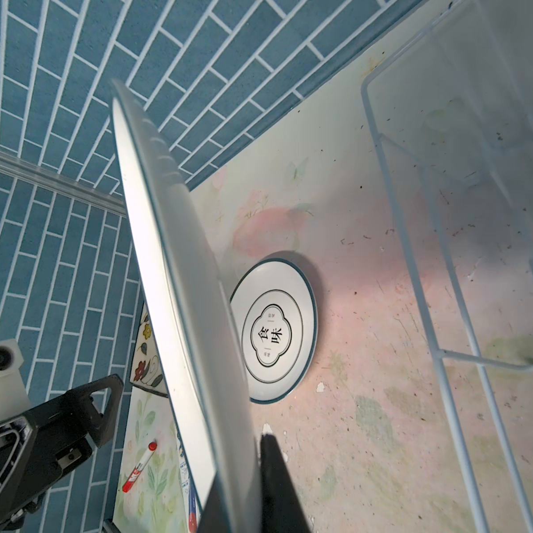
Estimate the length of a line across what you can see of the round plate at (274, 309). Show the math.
Actual span: about 17.9 cm
Opposite edges: (263, 261), (291, 390)
Apparent span = sqrt((291 - 263)^2 + (390 - 261)^2) = 132 px
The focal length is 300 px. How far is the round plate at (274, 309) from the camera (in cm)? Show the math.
Distance from the camera = focal length * actual span / apparent span = 300 * 17.9 / 132 = 40.7 cm
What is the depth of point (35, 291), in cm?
70.2
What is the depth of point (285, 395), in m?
0.359
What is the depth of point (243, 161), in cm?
57.5
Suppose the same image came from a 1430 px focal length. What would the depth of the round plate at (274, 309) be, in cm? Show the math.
Distance from the camera = focal length * actual span / apparent span = 1430 * 17.9 / 132 = 193.9 cm
